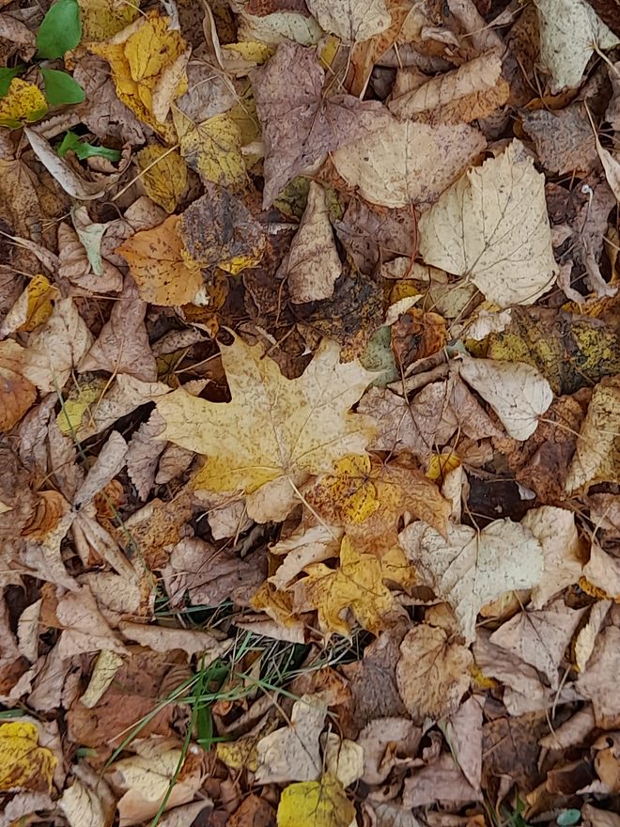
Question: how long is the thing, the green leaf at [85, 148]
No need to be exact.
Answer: close to 3 cm

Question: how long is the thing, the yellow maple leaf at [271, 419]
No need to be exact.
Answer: close to 12 cm

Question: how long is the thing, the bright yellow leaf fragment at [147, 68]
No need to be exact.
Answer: close to 7 cm

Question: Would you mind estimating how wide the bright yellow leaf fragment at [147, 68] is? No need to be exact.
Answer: Just about 4 cm.

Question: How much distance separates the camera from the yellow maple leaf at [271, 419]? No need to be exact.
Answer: Estimated at 57 cm.

